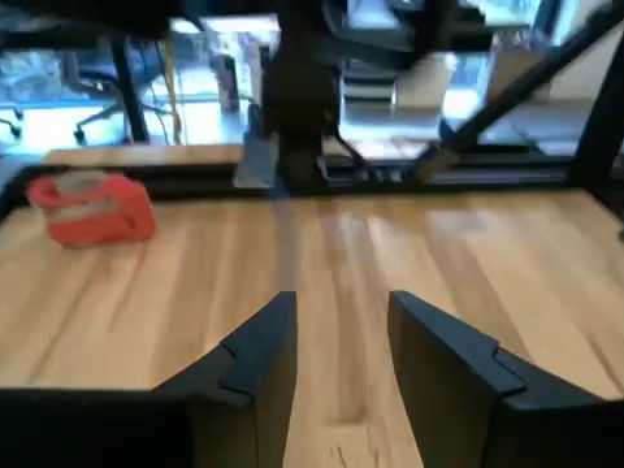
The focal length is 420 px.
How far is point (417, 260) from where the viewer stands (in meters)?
0.443

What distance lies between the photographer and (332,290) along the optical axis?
40.5 centimetres

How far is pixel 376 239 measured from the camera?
1.544 ft

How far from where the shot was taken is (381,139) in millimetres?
688

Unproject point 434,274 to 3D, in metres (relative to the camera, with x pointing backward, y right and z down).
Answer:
(-0.423, 0.121, 0.041)

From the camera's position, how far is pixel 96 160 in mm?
621

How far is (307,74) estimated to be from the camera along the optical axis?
1.526 ft

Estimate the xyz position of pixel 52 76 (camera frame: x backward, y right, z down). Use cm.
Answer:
(-296.7, -189.0, -115.1)

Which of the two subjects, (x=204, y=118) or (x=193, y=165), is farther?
(x=204, y=118)

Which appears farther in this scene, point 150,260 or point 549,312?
point 150,260

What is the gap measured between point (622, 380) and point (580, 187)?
311 mm

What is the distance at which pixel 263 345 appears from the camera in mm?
73

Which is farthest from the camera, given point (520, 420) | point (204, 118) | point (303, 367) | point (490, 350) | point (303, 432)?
point (204, 118)

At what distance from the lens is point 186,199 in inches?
21.29

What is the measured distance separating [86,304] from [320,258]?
23.3cm

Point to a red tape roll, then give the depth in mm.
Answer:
[92, 207], 438 mm

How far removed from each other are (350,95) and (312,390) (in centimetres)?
305.2

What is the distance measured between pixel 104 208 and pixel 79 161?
23.2 cm
